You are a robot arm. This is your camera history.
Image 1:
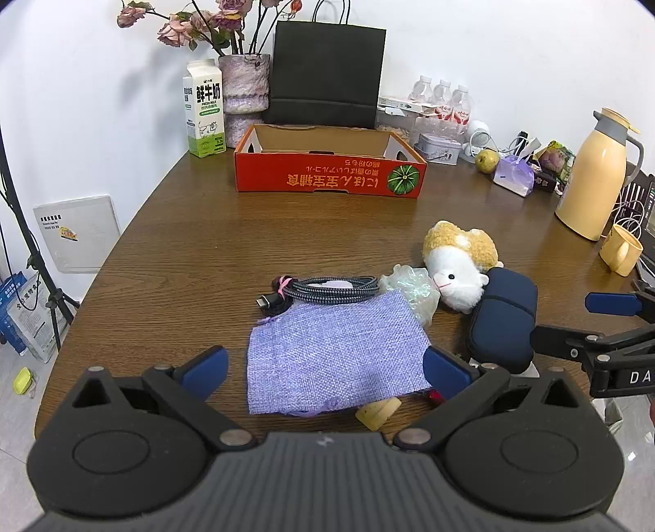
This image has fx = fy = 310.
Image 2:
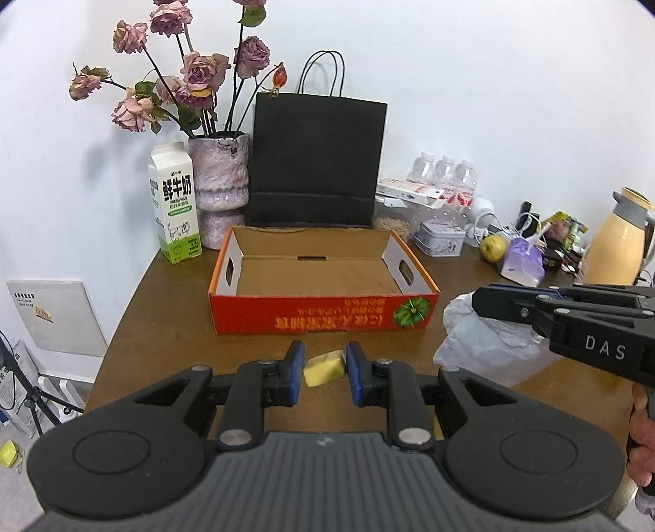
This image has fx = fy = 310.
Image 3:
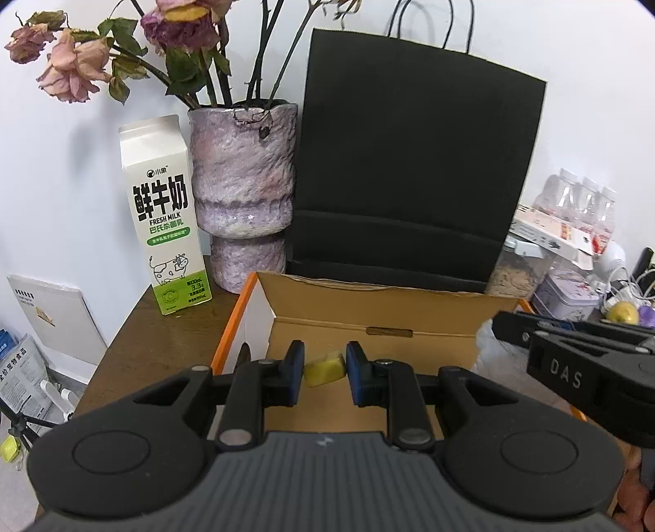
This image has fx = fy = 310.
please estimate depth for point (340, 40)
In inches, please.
Its depth is about 9.1 inches.

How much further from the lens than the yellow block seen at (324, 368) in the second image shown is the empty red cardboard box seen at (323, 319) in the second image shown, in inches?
Roughly 11.5 inches farther from the camera.

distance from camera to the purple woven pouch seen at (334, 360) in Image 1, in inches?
Its depth is about 8.5 inches.

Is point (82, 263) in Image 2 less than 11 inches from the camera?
no

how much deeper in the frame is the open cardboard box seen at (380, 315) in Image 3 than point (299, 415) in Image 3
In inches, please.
by 3.5 inches

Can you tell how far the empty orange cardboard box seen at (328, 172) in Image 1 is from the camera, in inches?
The camera is 19.2 inches from the empty orange cardboard box seen at (328, 172) in Image 1.

